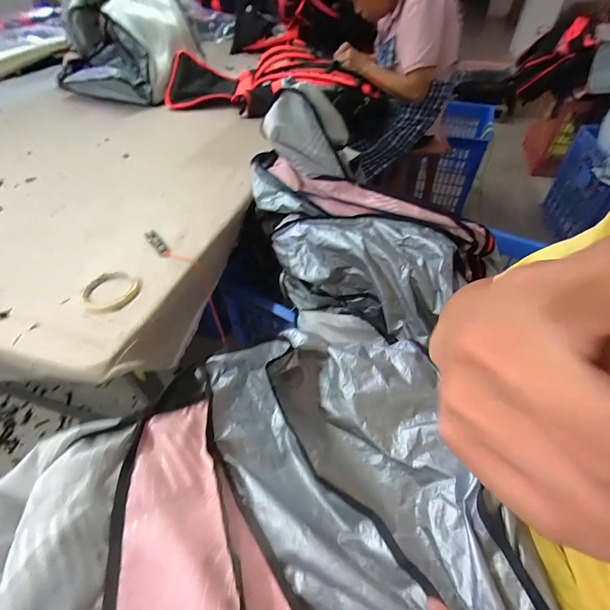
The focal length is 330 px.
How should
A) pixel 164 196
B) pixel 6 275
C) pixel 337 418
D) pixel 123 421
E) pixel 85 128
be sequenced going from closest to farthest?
pixel 123 421 → pixel 337 418 → pixel 6 275 → pixel 164 196 → pixel 85 128

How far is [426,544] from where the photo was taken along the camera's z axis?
14.09 inches

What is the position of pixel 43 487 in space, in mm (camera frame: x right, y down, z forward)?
(-251, 175, 315)

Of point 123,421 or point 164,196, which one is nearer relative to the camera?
point 123,421

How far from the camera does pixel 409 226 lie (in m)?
0.625

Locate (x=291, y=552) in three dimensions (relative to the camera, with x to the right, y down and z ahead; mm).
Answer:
(-13, 240, 318)

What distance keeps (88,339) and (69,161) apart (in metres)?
0.721

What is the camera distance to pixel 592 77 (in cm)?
193.7

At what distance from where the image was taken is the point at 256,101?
3.686 ft

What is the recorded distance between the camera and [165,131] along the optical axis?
1049 millimetres

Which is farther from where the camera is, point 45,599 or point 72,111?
point 72,111

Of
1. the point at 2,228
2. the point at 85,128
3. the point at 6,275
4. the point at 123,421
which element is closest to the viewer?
the point at 123,421

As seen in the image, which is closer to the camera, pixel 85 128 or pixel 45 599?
pixel 45 599

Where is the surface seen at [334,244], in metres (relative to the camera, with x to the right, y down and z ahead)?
(0.055, -0.112, 0.609)

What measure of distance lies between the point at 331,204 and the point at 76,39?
120.8 cm

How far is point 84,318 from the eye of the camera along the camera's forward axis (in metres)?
0.527

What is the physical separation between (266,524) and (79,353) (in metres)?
0.353

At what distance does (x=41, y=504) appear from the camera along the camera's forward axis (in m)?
0.307

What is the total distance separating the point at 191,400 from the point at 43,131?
3.713 ft

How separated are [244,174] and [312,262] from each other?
0.367 meters

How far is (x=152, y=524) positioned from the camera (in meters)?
0.310

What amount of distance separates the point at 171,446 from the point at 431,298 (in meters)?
0.463

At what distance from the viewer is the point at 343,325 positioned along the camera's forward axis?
2.097ft
